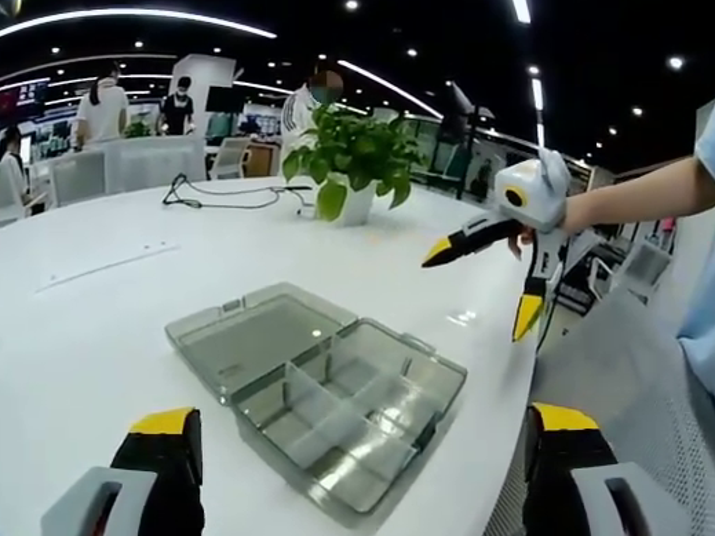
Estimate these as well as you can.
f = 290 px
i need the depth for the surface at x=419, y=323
14.8 in

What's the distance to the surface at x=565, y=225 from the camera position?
10.5 in

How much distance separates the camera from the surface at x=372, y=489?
6.3 in

